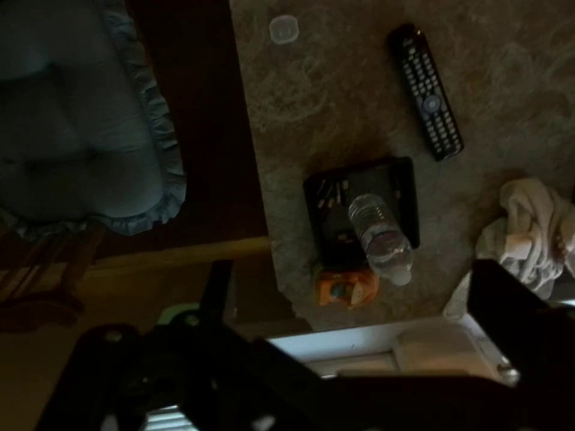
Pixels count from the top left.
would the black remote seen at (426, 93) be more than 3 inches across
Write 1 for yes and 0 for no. 0
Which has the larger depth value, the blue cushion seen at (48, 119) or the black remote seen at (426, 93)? blue cushion
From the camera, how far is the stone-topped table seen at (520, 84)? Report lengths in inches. 26.1
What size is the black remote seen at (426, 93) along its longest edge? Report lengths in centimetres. 21.1
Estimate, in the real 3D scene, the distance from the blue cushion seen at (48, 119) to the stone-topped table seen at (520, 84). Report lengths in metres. 0.782
